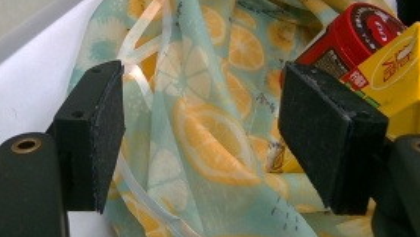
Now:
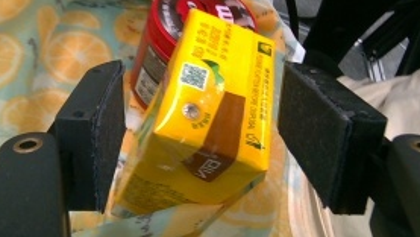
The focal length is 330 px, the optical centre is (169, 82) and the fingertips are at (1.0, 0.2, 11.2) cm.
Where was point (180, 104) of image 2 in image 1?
out of view
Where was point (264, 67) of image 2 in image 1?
out of view
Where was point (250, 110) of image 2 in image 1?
out of view
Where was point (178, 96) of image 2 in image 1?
out of view
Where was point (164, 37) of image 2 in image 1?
[358, 44]
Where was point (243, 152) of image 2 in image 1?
out of view
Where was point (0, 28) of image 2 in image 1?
[205, 2]
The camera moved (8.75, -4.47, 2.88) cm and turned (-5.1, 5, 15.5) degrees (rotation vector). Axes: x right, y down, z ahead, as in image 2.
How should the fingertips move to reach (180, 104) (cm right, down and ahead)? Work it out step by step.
Match in image 1: out of view, so can't triangulate
Estimated depth ~ 11.1 cm
Right of the camera = (x - centre x) * depth / focal length = (180 - 169) * 11.1 / 330 = 0.4 cm
Down from the camera = (y - centre y) * depth / focal length = (104 - 82) * 11.1 / 330 = 0.7 cm
Offset = (right, down, depth) - fingertips = (0.4, 0.7, 11.1) - (1.0, 0.2, 11.2) = (-0.6, 0.5, -0.1) cm
Is that point where the fingertips would close? yes
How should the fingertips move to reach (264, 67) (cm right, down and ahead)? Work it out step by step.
Match in image 1: out of view, so can't triangulate
Estimated depth ~ 13.3 cm
Right of the camera = (x - centre x) * depth / focal length = (264 - 169) * 13.3 / 330 = 3.8 cm
Down from the camera = (y - centre y) * depth / focal length = (67 - 82) * 13.3 / 330 = -0.6 cm
Offset = (right, down, depth) - fingertips = (3.8, -0.6, 13.3) - (1.0, 0.2, 11.2) = (2.8, -0.8, 2.1) cm
Is that point where the fingertips would close? no
